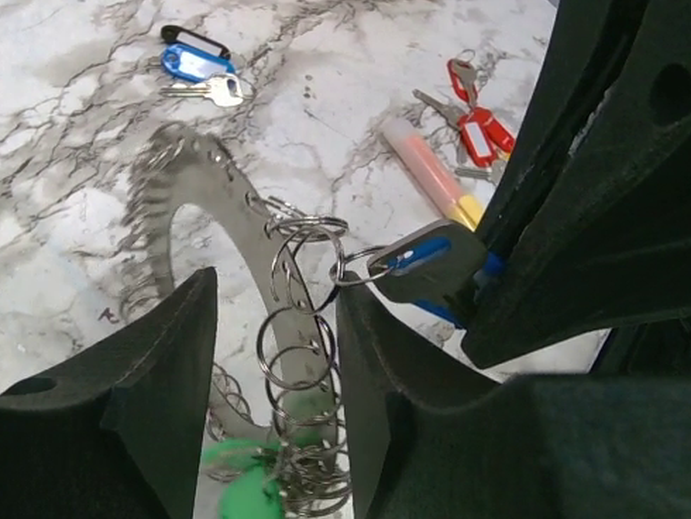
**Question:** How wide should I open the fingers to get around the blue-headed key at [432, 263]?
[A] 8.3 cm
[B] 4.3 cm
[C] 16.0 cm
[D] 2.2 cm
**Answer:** D

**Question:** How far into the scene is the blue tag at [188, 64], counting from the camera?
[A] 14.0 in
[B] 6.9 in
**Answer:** A

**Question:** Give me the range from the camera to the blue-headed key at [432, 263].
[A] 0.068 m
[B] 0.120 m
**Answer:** B

